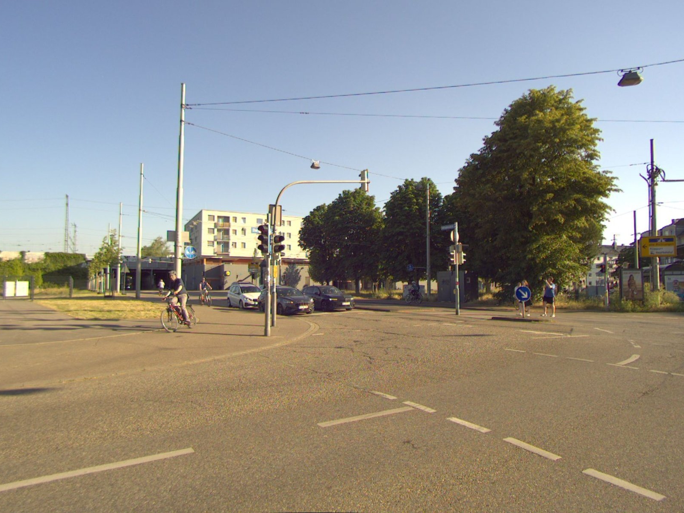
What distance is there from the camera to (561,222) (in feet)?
112

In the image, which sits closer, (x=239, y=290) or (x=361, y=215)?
(x=239, y=290)

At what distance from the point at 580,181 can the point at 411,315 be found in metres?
20.0

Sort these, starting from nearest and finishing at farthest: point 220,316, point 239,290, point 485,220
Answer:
1. point 220,316
2. point 239,290
3. point 485,220

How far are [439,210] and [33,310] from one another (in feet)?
136

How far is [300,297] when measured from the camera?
69.5 feet

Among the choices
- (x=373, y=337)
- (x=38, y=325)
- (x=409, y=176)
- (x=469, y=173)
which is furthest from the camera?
(x=409, y=176)

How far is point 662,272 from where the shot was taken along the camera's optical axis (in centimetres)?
3220

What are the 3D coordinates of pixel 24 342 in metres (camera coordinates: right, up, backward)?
(-7.72, -2.01, -9.81)

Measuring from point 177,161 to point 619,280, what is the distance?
90.0 ft

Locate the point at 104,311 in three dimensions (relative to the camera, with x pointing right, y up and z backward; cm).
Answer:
(-1045, -232, -1800)

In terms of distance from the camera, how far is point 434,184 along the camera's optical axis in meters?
49.0

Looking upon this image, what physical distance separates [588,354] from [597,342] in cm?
189

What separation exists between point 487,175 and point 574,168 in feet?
25.6

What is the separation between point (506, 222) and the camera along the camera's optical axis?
34264 mm

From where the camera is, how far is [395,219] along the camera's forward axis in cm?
4991

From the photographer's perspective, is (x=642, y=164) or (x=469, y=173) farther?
(x=469, y=173)

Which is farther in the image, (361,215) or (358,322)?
(361,215)

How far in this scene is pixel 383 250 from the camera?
51.0 metres

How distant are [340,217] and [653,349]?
45.4 meters

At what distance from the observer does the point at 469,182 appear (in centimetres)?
3475

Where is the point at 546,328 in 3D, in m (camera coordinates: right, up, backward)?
(6.13, -2.08, -12.99)

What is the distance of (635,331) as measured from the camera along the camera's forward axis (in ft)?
40.0
